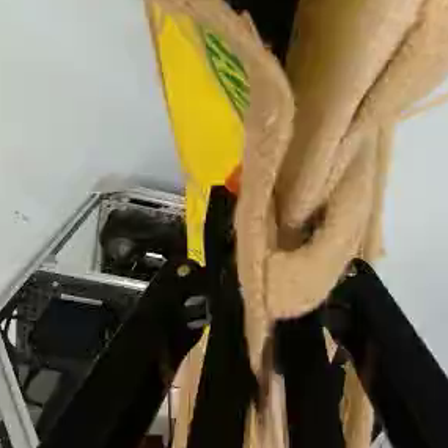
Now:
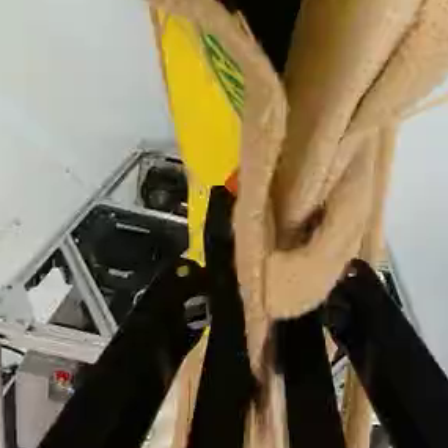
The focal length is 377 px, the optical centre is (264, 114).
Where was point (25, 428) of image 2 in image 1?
out of view
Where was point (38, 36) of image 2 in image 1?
out of view
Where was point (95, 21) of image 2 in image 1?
[47, 42]
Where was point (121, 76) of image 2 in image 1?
[79, 104]
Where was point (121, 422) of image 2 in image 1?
on the gripper
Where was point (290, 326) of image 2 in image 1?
on the gripper
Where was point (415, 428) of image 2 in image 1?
on the gripper
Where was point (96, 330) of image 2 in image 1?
out of view
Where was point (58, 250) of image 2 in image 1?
out of view
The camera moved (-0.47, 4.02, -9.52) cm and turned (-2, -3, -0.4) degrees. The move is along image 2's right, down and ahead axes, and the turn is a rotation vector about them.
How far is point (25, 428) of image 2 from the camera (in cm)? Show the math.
Match in image 1: out of view, so can't triangulate
Depth ~ 53.7 cm
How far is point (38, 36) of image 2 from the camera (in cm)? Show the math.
Match in image 1: out of view, so can't triangulate
Depth ~ 87.6 cm
